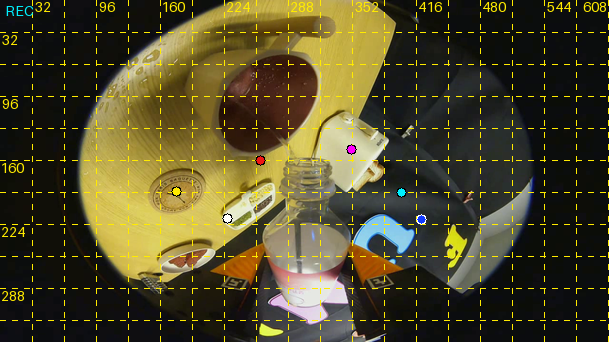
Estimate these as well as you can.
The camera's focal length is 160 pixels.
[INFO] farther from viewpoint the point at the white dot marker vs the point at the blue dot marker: point at the blue dot marker
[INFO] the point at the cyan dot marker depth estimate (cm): 72
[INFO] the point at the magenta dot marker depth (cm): 36
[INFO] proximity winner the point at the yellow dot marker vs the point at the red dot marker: point at the yellow dot marker
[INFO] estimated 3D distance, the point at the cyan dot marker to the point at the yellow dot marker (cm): 89
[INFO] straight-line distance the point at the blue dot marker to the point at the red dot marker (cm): 87
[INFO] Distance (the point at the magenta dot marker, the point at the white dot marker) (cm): 33
